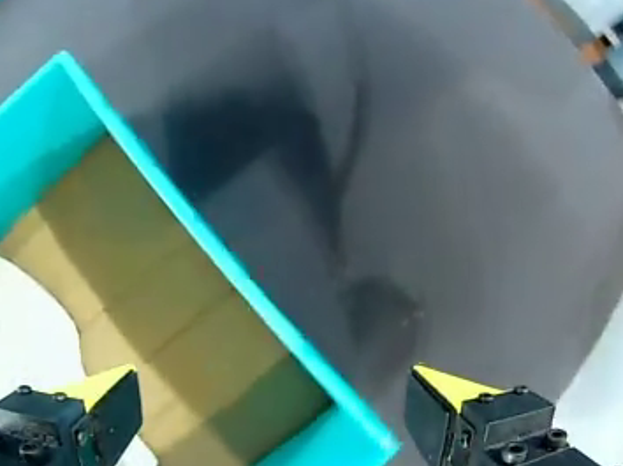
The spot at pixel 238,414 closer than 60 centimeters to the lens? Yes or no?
yes
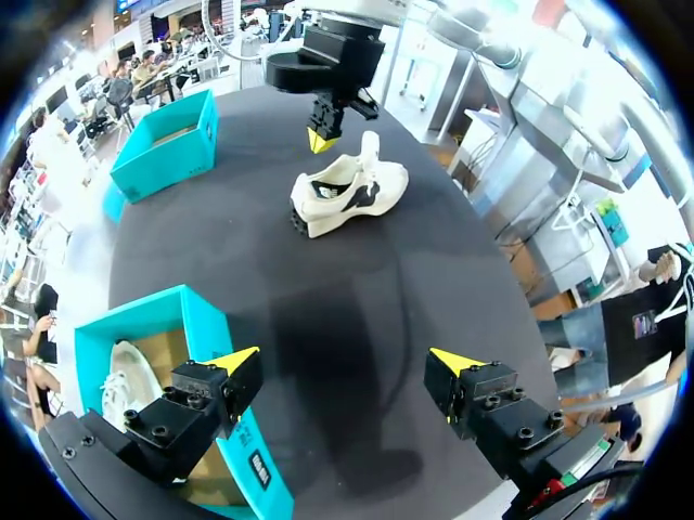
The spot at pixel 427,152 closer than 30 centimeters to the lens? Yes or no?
no
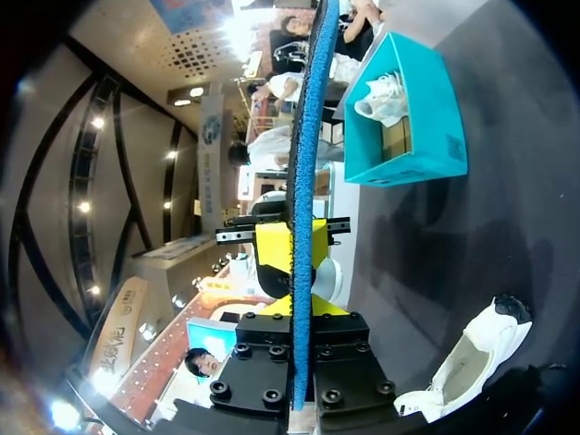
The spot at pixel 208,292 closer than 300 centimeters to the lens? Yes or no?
no
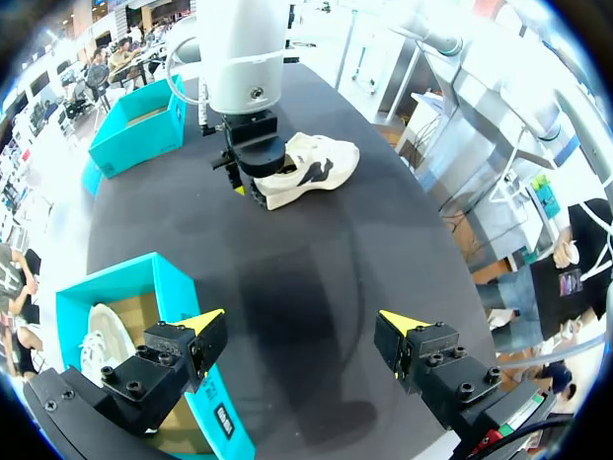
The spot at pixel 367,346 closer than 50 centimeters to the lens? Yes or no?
yes
